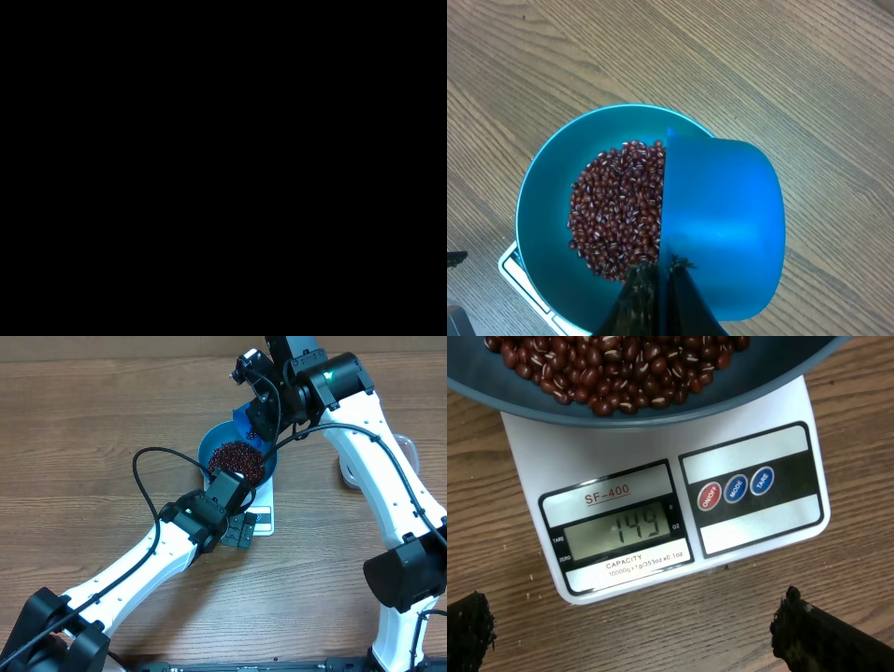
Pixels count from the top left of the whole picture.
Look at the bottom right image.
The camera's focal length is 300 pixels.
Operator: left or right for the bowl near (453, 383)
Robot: left
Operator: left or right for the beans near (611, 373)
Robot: left
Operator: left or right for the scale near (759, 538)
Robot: right
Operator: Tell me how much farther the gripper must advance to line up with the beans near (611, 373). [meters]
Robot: 0.062
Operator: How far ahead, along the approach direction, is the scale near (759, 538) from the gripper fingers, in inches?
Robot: 2.6
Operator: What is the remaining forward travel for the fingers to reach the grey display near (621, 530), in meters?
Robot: 0.064
